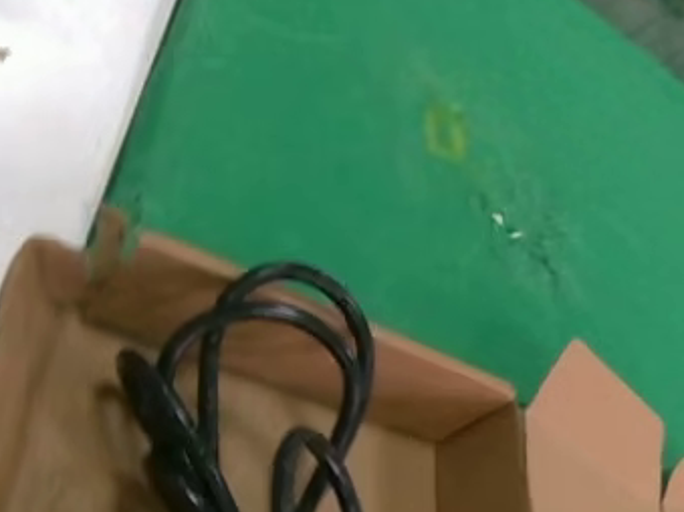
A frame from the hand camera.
The distance between the lens and the box floor located at (29, 494) is 25.3 centimetres.
distance from the spot at pixel (477, 47) to the box floor located at (29, 494) is roughly 44.3 centimetres
As far as I can tell, the spot at pixel (109, 39) is 37.7 centimetres from the camera.
Along the camera's viewing axis, the spot at pixel (134, 301) is 28.1 centimetres out.
Between the spot at pixel (172, 242) and the spot at pixel (515, 146), the one that comes first in depth is the spot at pixel (172, 242).
The Euclidean distance from the spot at pixel (134, 301) to the spot at pixel (612, 73) measures 57.0 centimetres.
